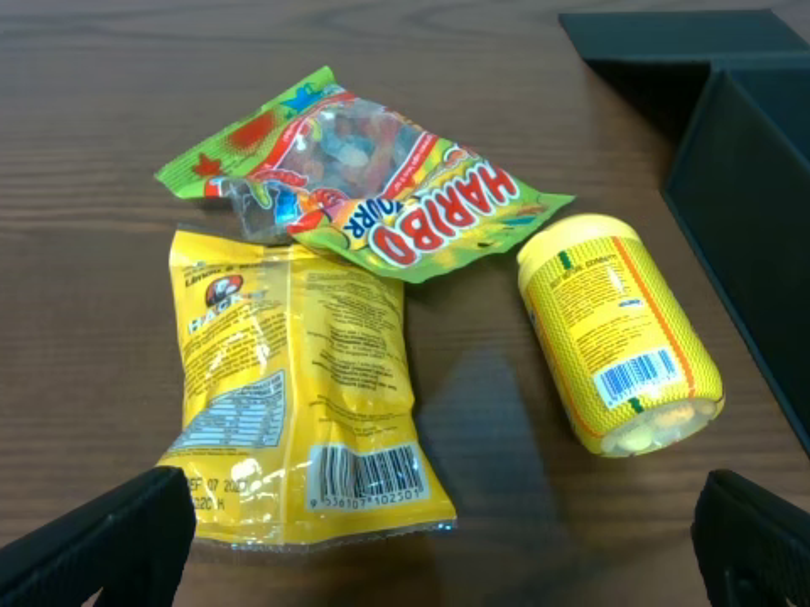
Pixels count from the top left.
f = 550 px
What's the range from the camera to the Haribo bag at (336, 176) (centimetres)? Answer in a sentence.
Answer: It's 29.8 cm away.
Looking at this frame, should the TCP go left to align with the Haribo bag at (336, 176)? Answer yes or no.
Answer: yes
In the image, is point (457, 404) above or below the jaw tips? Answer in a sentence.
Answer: In the image, point (457, 404) is above the jaw tips.
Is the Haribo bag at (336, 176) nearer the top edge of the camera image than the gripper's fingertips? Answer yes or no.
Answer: Yes.
